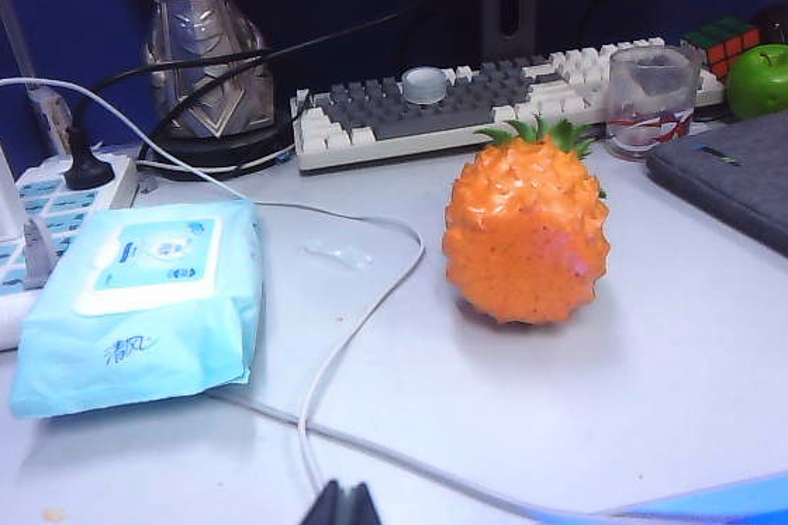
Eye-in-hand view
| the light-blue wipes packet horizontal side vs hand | left |
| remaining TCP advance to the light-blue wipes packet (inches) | 8.8 |
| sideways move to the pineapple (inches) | 2.8 to the right |
